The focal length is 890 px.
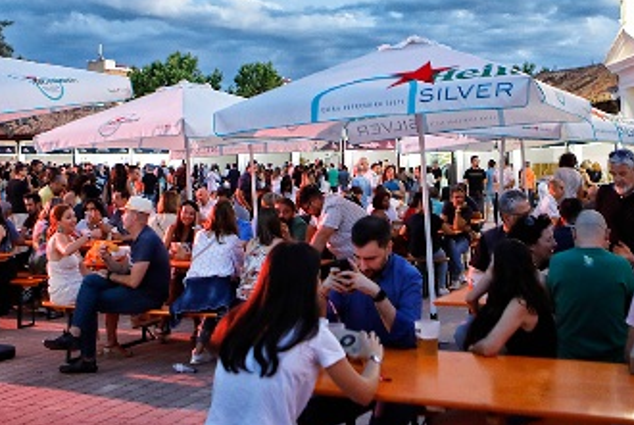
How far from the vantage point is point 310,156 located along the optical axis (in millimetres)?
43804

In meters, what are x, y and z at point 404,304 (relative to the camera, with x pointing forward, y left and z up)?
(4.68, -0.46, -0.47)

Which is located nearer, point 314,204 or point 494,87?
point 494,87

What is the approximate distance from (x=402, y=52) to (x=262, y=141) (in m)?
6.94

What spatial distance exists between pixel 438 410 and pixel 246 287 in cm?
407

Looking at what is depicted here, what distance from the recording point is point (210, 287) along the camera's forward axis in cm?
821

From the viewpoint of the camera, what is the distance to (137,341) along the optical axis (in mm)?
9271

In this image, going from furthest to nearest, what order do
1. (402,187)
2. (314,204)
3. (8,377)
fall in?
(402,187) > (314,204) > (8,377)

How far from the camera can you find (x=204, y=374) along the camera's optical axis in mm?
7948

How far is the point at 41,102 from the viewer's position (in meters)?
7.70

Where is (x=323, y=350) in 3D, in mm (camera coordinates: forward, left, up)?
(3313, -30, -496)

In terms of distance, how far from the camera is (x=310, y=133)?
41.5 feet

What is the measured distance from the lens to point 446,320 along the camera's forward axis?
10.5 m

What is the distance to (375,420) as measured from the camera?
169 inches

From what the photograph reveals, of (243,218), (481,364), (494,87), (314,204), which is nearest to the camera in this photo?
(481,364)

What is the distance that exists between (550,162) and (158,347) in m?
24.9

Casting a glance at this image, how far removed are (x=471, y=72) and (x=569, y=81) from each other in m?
23.3

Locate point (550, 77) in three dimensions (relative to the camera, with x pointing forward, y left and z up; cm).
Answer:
(2973, -801, 460)

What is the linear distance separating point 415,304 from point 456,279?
9366mm

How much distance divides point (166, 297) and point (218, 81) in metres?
65.6

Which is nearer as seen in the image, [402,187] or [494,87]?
[494,87]

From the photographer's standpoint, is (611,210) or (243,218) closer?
(611,210)

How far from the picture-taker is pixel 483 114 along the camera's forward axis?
10.3m
